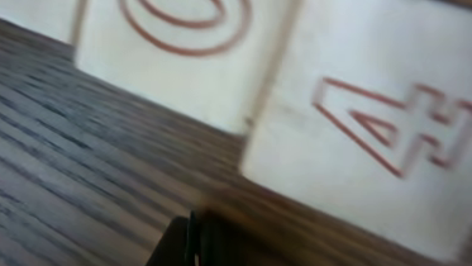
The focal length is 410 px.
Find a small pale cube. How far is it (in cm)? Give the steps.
Position in the image: (416, 84)
Edges: (363, 227), (446, 4)
Span in the image = √((446 − 363)² + (227 − 4)²) = 238 px
Actual span ≈ 2.9 cm
Depth = focal length × actual span / span in the image = 410 × 2.9 / 238 = 5.0 cm
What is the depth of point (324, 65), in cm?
5.1
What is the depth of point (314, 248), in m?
0.09
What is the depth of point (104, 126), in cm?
10.0
